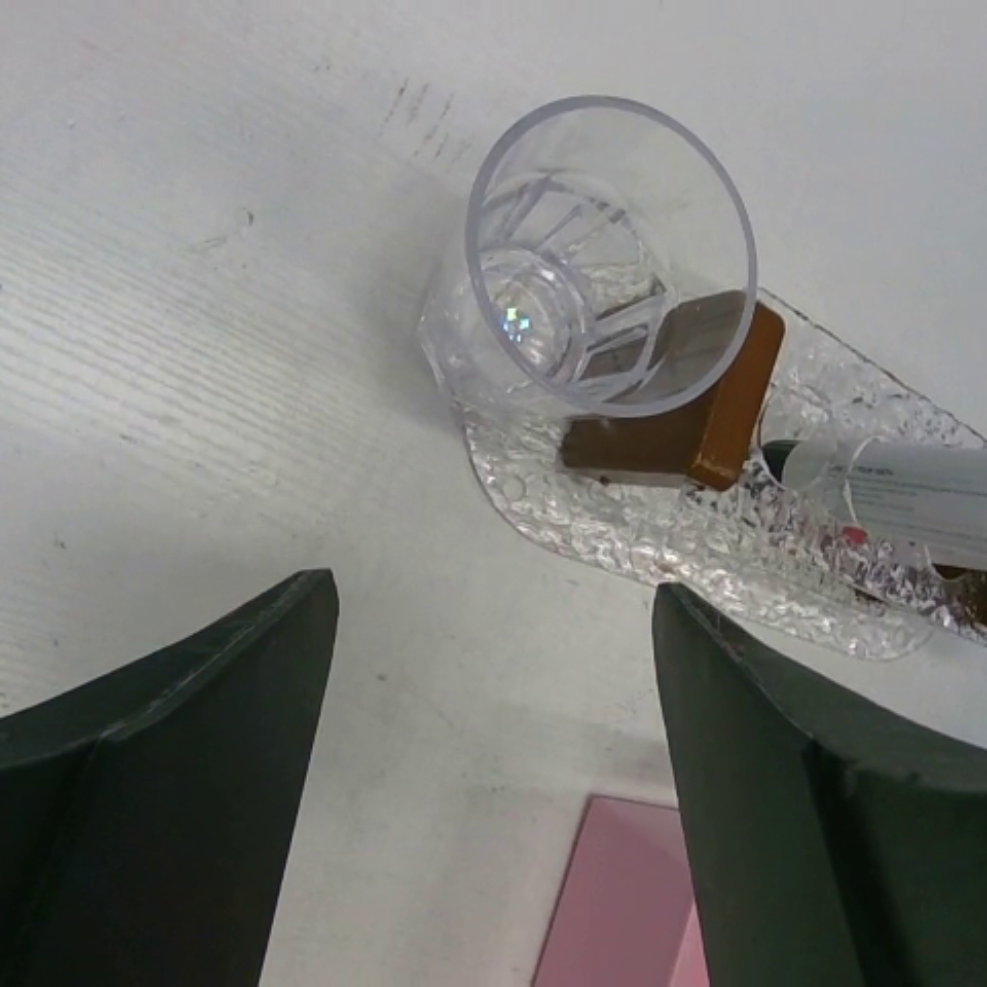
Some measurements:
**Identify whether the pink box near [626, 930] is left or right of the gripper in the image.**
Right

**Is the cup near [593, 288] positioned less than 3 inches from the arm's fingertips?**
No

